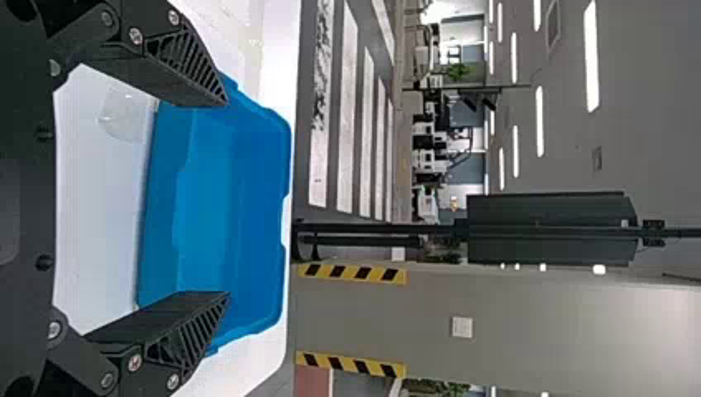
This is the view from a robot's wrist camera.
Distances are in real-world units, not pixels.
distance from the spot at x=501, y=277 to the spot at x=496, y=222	79 centimeters
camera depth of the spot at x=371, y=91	501 centimeters
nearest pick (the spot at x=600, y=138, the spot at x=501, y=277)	the spot at x=501, y=277
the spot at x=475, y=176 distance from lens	764 centimeters
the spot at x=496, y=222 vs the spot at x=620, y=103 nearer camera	the spot at x=496, y=222
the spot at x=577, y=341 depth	215 centimeters
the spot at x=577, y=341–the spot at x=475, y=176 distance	576 centimeters
